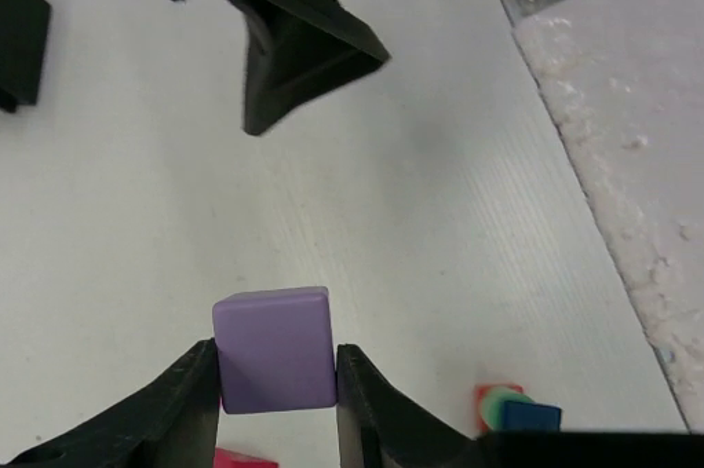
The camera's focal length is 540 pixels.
Prompt: Is it correct to say that the blue block located at [520, 416] sits farther from the camera than the purple block located at [272, 333]?
Response: yes

Prompt: If the gripper always grabs whichever remaining object is closest to the camera, would it grab the blue block located at [520, 416] later than the purple block located at [272, 333]?
Response: yes

Prompt: Of the purple block located at [272, 333] and the blue block located at [520, 416], how many sit further right in the photo than the blue block located at [520, 416]: none or one?
Response: none

Prompt: Suppose the image is a map with north at the top. Is the blue block located at [520, 416] north of the purple block located at [272, 333]?
Response: no

Prompt: After rotating the image a quarter turn to the right, would the purple block located at [272, 333] sit above or below the blue block located at [520, 416]?
Response: above

